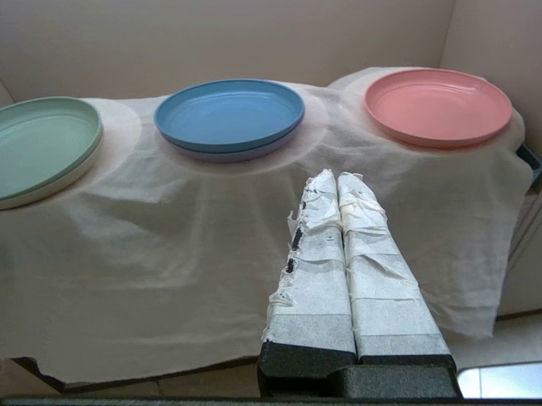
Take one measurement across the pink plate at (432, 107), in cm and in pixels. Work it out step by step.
Real size ≈ 19.2 cm
Endpoints: (365, 103), (510, 113)
Apparent size = √((510 − 365)² + (113 − 103)²) = 145 px
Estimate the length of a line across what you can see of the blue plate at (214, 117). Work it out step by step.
Real size ≈ 19.3 cm
Endpoints: (156, 124), (304, 108)
Apparent size = √((304 − 156)² + (124 − 108)²) = 149 px
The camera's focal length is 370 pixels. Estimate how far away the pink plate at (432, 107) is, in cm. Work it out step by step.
Distance from the camera = focal length × real size ÷ apparent size = 370 × 19.2 ÷ 145 = 49.0 cm
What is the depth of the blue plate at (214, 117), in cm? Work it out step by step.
Distance from the camera = focal length × real size ÷ apparent size = 370 × 19.3 ÷ 149 = 47.9 cm
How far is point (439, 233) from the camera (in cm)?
49.5
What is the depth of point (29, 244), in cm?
40.3
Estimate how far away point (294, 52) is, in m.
0.67
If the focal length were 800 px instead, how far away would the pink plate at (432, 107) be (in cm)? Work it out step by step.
Distance from the camera = focal length × real size ÷ apparent size = 800 × 19.2 ÷ 145 = 105.9 cm
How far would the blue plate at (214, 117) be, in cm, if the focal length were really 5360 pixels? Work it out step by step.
Distance from the camera = focal length × real size ÷ apparent size = 5360 × 19.3 ÷ 149 = 694.3 cm
